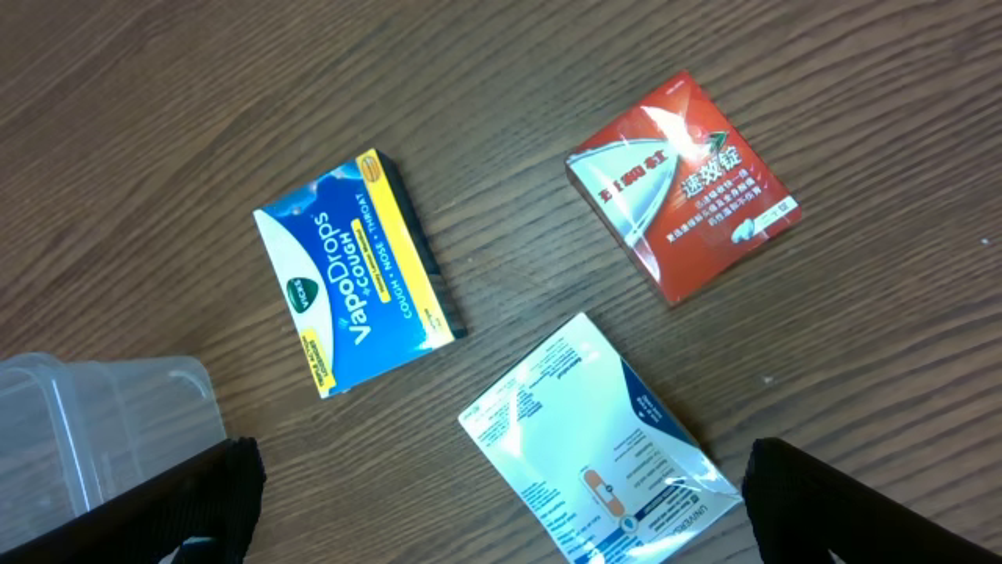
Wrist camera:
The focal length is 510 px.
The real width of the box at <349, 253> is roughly 8.2 cm.
